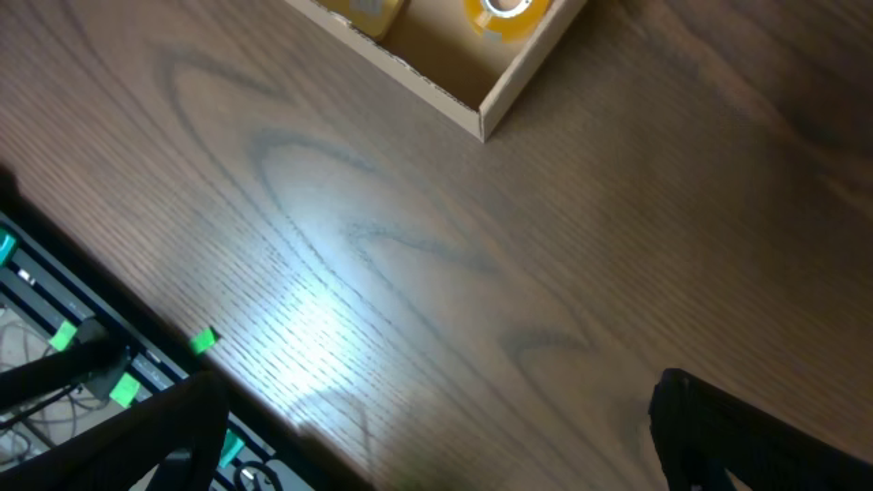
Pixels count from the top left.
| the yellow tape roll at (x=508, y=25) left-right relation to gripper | Right. |
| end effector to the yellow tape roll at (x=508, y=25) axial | 0.239 metres. |
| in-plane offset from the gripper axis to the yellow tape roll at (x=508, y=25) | Right 0.046 metres and up 0.081 metres. |
